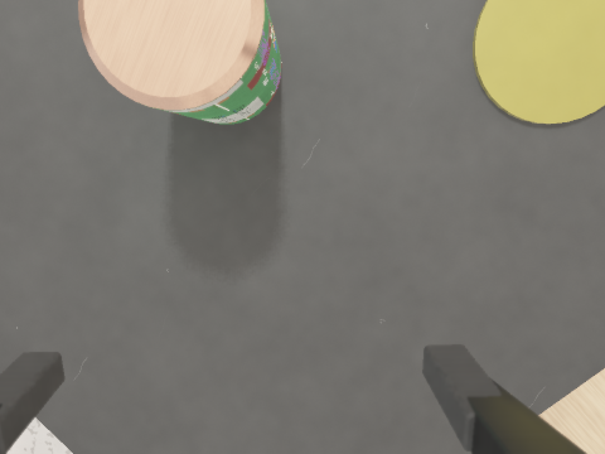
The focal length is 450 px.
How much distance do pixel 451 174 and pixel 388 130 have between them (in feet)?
0.155

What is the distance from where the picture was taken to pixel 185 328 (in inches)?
11.80

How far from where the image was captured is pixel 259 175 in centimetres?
28.1

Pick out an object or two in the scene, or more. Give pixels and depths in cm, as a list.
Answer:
- coaster (556, 54): 26.4 cm
- can (187, 54): 15.2 cm

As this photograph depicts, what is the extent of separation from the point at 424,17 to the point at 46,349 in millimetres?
327

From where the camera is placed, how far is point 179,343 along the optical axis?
0.990ft

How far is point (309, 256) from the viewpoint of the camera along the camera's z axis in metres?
0.290

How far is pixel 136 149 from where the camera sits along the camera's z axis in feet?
0.913

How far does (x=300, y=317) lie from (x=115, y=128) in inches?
6.71

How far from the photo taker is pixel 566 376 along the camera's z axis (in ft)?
0.995

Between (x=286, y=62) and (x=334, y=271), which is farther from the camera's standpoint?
(x=334, y=271)

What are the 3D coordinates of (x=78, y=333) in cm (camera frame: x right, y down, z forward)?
(-15.5, 7.4, 30.1)

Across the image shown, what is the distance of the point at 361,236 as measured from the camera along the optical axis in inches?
11.32

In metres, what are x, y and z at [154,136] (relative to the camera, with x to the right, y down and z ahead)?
(-0.093, -0.057, 0.277)

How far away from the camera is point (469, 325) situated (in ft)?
0.977

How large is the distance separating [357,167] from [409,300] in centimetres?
9.3
